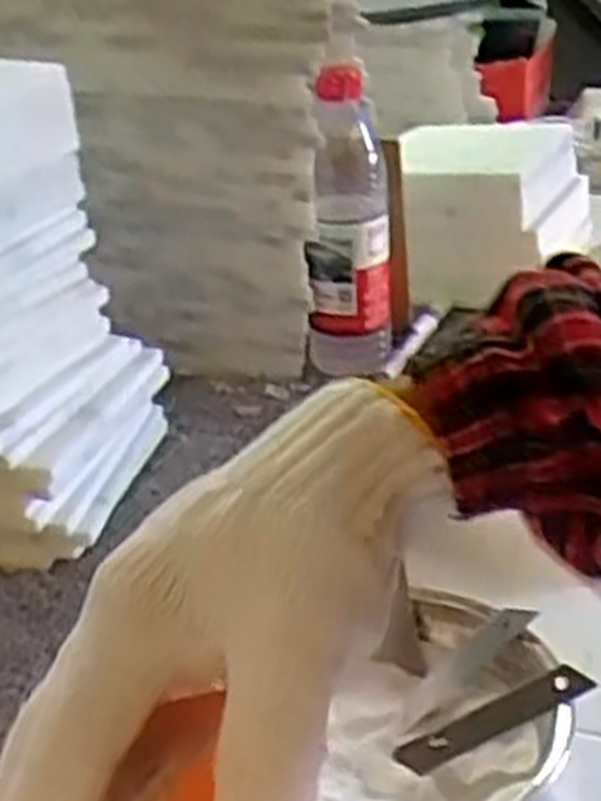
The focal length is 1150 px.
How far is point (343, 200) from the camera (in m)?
0.81
